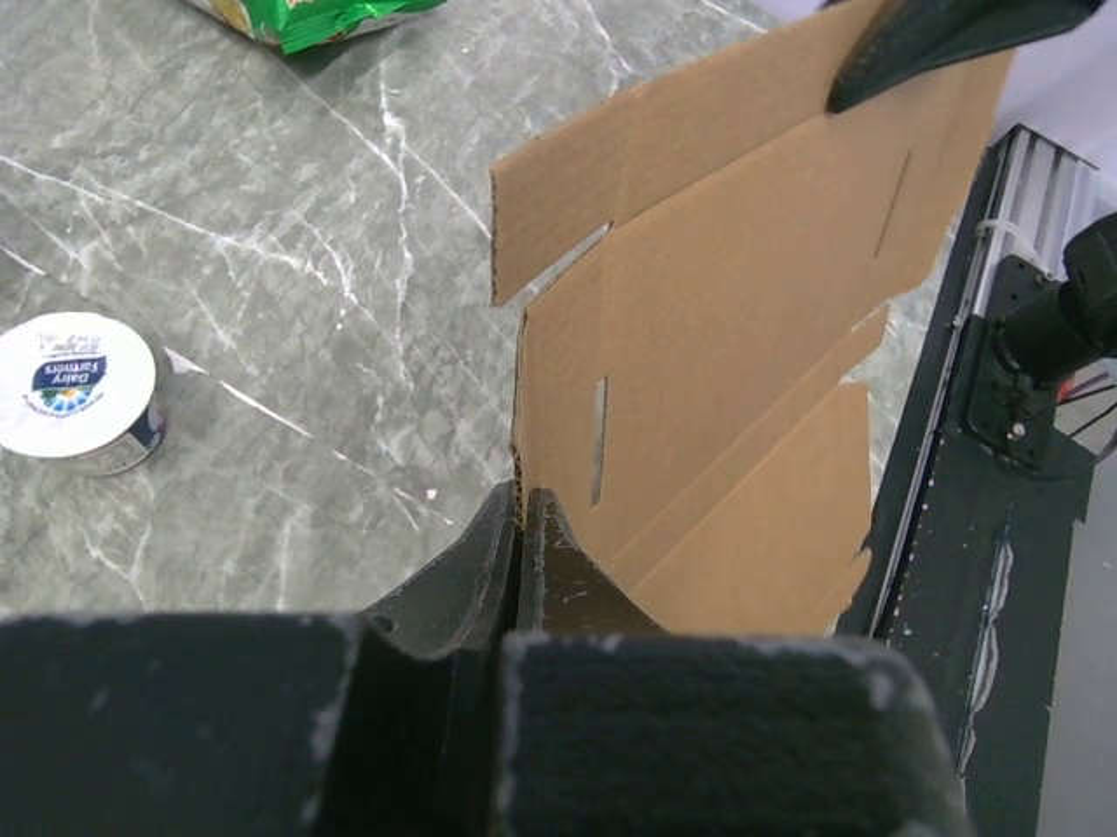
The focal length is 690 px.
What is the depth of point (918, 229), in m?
0.31
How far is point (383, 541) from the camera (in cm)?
37.7
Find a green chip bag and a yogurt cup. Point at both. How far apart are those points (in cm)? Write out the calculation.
Green chip bag: pixel (288, 25), depth ≈ 40.5 cm
Yogurt cup: pixel (79, 405), depth ≈ 30.6 cm
Gap in the image plane ≈ 23.7 cm
Depth gap = 40.5 − 30.6 = 9.9 cm
Distance = √(gap in the image plane² + depth gap²) = √(23.7² + 9.9²) = 25.7 cm
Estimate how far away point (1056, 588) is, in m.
0.47
